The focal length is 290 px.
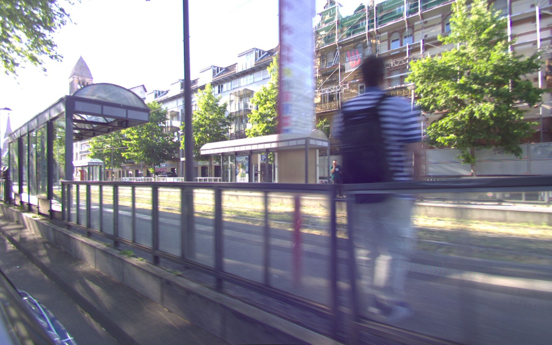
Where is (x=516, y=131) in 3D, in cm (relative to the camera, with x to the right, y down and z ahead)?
(1414, -227, 1658)

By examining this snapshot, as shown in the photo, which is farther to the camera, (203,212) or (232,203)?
(232,203)

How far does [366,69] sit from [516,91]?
1929 cm

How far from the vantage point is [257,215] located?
373 inches

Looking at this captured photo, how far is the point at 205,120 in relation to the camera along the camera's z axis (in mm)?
37726

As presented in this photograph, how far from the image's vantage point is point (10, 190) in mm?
10989

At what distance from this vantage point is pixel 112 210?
8.59 meters

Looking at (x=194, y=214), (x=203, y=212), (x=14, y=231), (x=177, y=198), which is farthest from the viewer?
(x=177, y=198)

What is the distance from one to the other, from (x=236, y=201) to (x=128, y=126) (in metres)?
7.84

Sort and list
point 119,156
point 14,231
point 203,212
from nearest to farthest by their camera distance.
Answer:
1. point 14,231
2. point 203,212
3. point 119,156

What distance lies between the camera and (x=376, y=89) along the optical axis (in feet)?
5.96

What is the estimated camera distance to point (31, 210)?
8495mm

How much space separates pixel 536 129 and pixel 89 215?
71.4 feet

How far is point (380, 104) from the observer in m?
1.73

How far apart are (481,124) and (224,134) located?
85.4 ft

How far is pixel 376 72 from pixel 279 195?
43.0 ft

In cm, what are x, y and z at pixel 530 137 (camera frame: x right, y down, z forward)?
(1814, -234, 2007)

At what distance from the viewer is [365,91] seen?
1878mm

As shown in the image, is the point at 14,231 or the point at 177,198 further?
the point at 177,198

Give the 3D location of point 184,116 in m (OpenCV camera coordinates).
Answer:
(-0.96, -0.58, 3.14)

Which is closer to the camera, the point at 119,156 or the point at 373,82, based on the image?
the point at 373,82

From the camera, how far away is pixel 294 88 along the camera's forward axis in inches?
90.2

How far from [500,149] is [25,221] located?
83.1 ft
